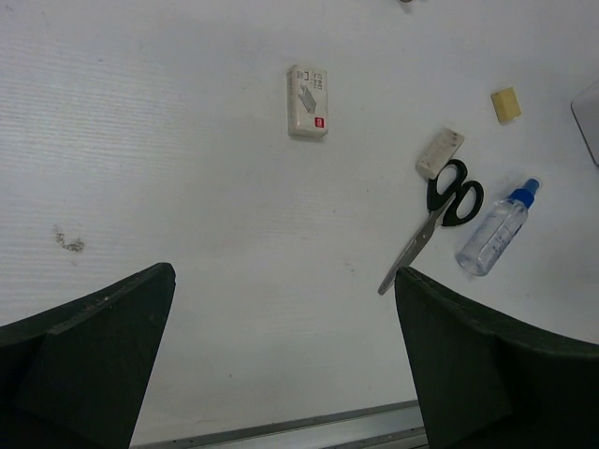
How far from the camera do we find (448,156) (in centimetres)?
34.4

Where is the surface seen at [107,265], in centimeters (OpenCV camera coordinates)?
(-12.8, 2.4, 24.7)

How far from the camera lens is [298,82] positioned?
0.956 ft

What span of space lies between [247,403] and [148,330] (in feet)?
0.60

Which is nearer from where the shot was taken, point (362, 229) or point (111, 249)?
point (111, 249)

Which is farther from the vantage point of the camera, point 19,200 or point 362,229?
point 362,229

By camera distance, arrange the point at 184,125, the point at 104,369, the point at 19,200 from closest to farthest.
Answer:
the point at 104,369, the point at 19,200, the point at 184,125

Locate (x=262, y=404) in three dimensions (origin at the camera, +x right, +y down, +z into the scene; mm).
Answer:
(-26, 136, 285)

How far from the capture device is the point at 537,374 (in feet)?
0.20

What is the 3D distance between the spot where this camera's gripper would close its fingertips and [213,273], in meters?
0.14

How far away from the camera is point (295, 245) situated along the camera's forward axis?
11.81 inches

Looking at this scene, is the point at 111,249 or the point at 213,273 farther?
the point at 213,273

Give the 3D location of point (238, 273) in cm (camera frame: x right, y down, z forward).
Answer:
(-4.4, 3.3, 28.1)

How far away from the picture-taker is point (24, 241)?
23.0 centimetres

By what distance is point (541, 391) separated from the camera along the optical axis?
2.37 inches

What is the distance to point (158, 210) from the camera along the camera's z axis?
261 millimetres

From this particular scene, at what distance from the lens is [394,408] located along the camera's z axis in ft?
1.09

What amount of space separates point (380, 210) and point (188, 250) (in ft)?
0.56

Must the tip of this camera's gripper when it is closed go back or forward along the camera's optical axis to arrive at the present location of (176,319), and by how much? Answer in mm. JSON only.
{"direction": "forward", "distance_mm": 114}

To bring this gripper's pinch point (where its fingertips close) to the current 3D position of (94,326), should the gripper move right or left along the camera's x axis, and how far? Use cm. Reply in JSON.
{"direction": "left", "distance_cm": 4.6}

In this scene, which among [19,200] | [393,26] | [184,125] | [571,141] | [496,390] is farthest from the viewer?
[571,141]

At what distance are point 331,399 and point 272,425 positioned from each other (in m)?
0.05

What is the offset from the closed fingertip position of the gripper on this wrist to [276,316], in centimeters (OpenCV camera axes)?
(-1.0, 5.2, 14.2)

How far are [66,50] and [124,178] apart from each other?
93mm

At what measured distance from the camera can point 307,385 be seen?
0.30 metres

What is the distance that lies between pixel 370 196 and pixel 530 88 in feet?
0.85

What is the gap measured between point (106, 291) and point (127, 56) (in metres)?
0.21
